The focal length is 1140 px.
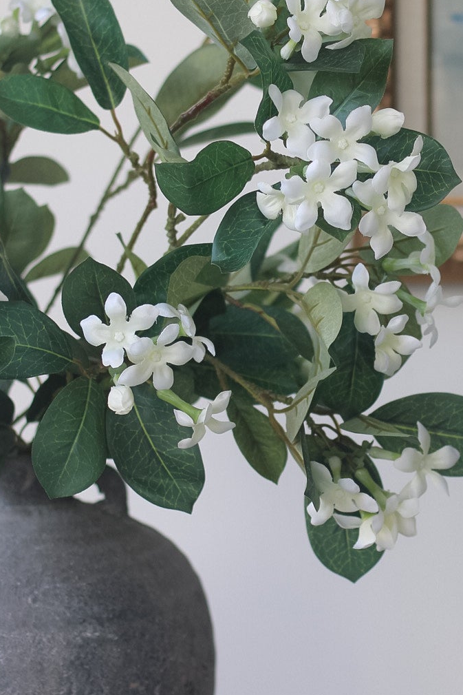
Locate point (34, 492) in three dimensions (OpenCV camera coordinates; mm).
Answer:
(-126, 92, 746)

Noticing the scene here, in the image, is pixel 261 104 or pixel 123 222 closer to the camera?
pixel 261 104

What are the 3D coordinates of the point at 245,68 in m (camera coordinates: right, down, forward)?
(0.01, -0.16, 0.66)

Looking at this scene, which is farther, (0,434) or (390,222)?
(0,434)

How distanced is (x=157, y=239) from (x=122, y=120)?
0.12 m

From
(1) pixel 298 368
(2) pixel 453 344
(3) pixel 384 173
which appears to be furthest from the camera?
(2) pixel 453 344

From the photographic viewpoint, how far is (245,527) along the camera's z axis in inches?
46.8

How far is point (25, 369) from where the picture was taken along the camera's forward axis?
0.64 metres

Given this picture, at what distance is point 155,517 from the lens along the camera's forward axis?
1.18 metres

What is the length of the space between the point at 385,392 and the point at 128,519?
0.43 metres

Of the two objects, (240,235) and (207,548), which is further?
(207,548)

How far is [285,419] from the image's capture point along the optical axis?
0.78 m

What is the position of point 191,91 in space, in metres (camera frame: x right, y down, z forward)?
(-0.03, -0.17, 0.75)

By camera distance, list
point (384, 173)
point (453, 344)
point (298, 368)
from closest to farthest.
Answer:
point (384, 173) → point (298, 368) → point (453, 344)

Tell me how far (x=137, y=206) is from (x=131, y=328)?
1.94 ft

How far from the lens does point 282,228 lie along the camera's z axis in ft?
3.76

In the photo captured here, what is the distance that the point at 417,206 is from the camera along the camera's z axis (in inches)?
25.0

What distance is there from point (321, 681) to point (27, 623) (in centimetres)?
59

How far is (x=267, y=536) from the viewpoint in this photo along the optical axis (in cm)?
119

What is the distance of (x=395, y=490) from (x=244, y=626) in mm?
212

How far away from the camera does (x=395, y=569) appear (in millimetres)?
1180

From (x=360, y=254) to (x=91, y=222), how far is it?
0.66 feet

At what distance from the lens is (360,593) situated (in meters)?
1.19
